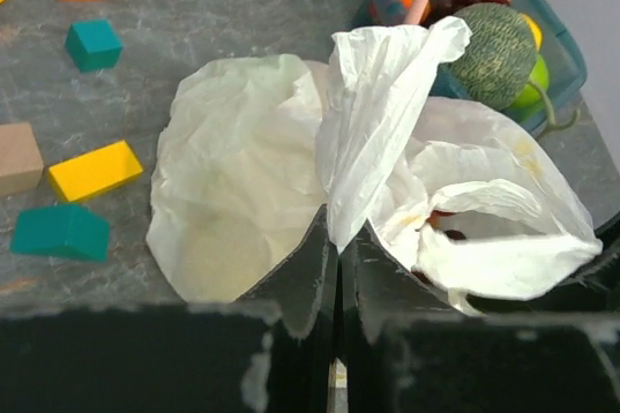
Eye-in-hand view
Query: With sorted(objs, key=lambda o: o.x), would the small yellow block at (94, 173) appear before or after a detection at the image's centre column?
Result: Before.
Query: Measured horizontally, which side edge of the photo is a longer distance from the small yellow block at (94, 173): left or right?
Result: Right.
Query: Looking from the bottom of the picture upward, is the small yellow block at (94, 173) seen later than the teal block at (94, 46)?
Result: No.
